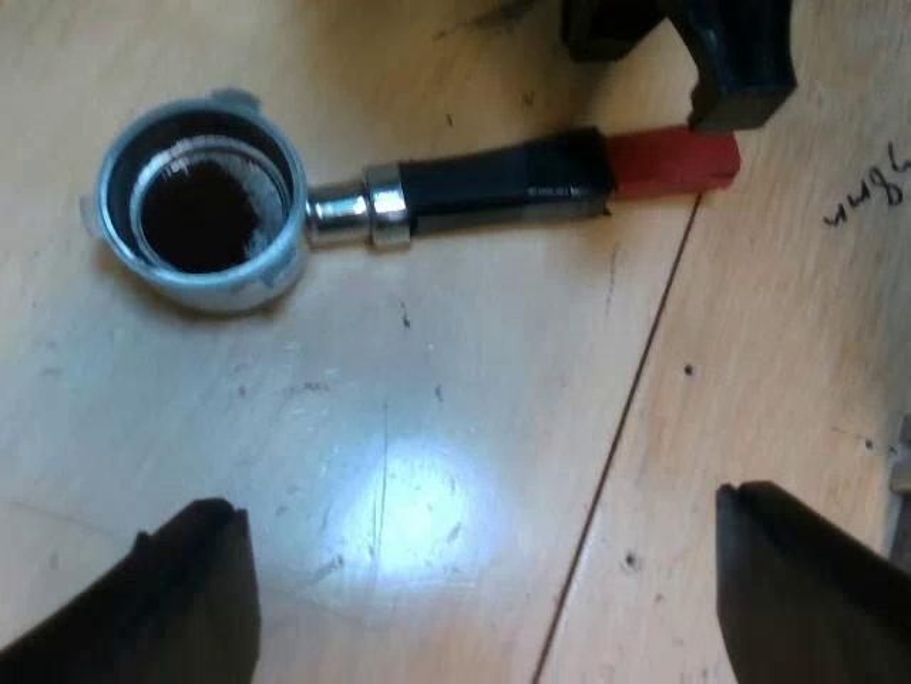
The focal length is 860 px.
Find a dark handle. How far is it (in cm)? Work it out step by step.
Position in the image: (555, 177)
Edges: (408, 206), (609, 167)
Span in the image = sqrt((609 - 408)**2 + (206 - 167)**2) = 205 px
Physical span ~ 7.1 cm
Distance from the camera = focal length * physical span / span in the image = 860 * 7.1 / 205 = 29.8 cm
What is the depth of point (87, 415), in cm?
26.6
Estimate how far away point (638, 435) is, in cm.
29.2
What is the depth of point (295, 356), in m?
0.28
